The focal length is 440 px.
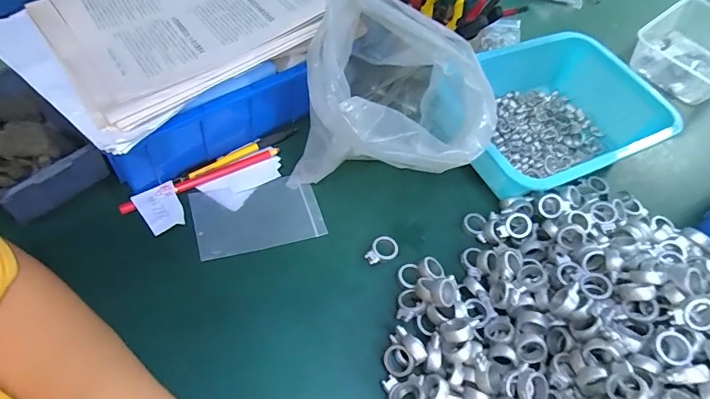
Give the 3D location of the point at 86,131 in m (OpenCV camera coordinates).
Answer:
(-0.234, -0.059, 0.384)

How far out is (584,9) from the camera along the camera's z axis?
30.28 inches

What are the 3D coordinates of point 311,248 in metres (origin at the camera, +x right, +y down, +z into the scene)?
(-0.044, 0.050, 0.446)

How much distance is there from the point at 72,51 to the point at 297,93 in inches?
9.10

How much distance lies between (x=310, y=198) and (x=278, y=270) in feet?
0.30

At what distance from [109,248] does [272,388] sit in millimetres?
202

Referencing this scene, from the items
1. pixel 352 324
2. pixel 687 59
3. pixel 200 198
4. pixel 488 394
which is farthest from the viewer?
pixel 687 59

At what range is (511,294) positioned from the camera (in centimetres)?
39.8

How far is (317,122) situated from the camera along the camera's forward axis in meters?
0.50

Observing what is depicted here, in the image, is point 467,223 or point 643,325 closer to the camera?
point 643,325

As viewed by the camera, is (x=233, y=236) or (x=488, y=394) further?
(x=233, y=236)

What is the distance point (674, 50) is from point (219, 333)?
0.80m

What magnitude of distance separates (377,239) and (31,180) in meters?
0.32

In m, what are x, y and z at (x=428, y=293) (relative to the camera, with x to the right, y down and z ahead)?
(0.068, 0.086, 0.406)

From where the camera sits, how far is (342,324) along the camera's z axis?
1.327ft

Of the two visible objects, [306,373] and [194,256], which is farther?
[194,256]

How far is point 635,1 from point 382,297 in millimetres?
756

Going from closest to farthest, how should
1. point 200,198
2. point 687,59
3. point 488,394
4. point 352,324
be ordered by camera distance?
point 488,394 < point 352,324 < point 200,198 < point 687,59

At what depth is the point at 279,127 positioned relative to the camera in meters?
0.53

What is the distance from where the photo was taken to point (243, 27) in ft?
1.51

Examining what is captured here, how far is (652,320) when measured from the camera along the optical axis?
1.205 ft

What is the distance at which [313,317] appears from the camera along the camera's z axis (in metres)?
0.41

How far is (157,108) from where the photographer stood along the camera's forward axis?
38.8 cm
